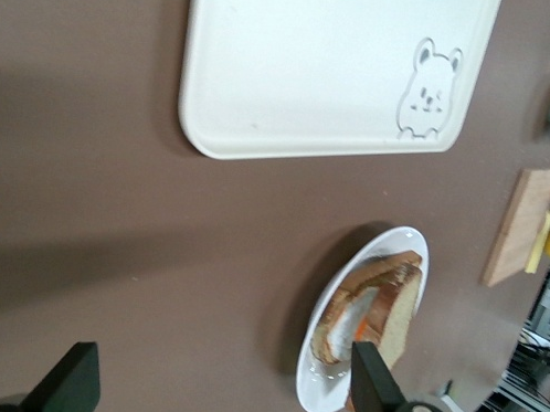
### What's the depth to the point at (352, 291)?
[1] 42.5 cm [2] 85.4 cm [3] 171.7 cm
1

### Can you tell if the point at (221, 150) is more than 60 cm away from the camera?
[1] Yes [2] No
2

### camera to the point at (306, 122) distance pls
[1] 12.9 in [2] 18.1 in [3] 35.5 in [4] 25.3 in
1

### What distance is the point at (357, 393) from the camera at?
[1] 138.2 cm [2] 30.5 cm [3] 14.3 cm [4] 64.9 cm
3

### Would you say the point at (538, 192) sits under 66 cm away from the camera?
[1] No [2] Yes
1

